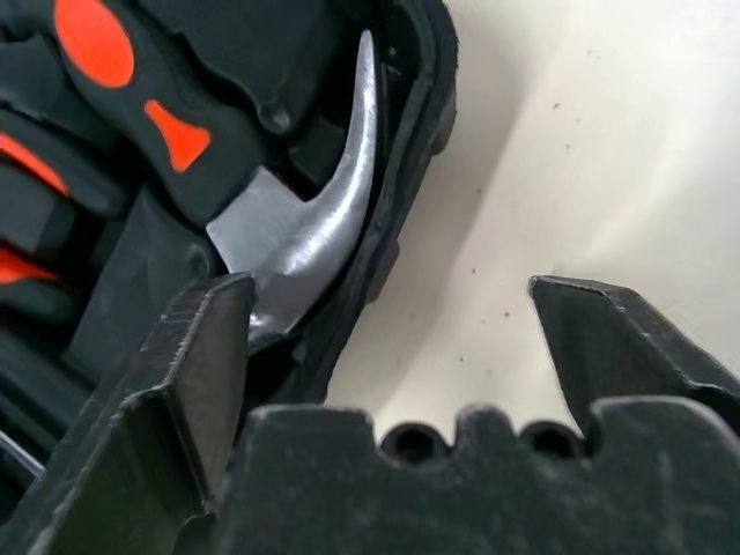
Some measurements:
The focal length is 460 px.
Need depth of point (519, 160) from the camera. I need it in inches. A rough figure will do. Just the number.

4

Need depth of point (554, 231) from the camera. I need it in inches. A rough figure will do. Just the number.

4

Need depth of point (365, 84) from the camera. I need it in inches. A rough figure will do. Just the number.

4

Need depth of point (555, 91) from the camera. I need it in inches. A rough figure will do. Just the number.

4

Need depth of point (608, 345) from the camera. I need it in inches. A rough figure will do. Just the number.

3

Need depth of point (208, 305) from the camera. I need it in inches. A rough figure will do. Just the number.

3

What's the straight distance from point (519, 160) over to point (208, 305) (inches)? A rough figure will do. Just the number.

3

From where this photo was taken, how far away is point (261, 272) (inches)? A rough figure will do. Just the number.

4

